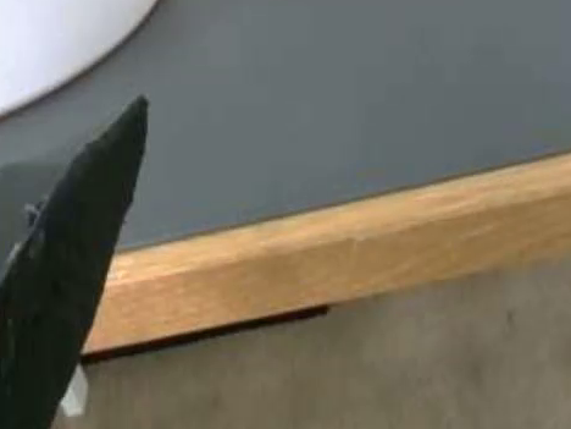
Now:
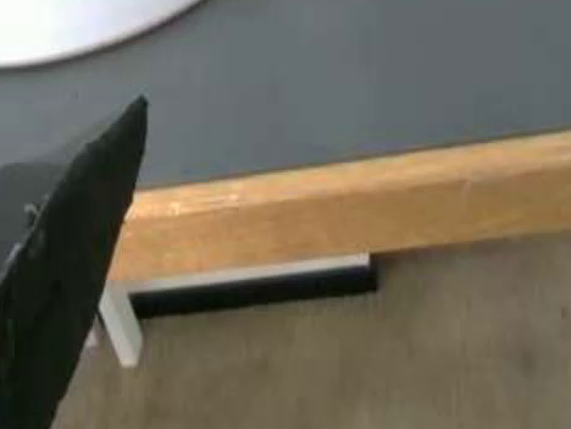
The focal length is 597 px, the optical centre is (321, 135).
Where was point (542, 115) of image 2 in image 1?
[438, 160]
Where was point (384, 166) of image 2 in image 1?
[282, 226]
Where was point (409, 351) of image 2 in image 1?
[360, 370]
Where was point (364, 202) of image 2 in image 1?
[263, 264]
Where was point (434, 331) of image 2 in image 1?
[385, 348]
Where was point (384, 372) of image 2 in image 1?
[336, 394]
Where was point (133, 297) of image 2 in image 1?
hidden
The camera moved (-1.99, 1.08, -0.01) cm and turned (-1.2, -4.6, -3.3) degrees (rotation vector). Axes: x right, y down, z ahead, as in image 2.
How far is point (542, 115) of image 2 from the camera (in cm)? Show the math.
Match in image 1: (438, 160)
Lens distortion: small
With the camera's turn undone = (438, 160) rotated by (1.2, 4.6, 3.3) degrees = (487, 156)
Parallax in x = 487 - 542 = -55 px
Pixels from centre = 487 - 321 = 166 px
Depth = (focal length × move right - pixels from centre × move ahead) / parallax = (597 × (-1.99) - 166 × (-0.01)) / (-55) = (-1188.03 - (-1.66)) / (-55) = -1186.37 / (-55) = 21.6 cm
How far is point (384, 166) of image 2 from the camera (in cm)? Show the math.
Match in image 1: (282, 226)
Lens distortion: small, but non-square pixels can throw off triangulation
Estimated depth ≈ 20.5 cm
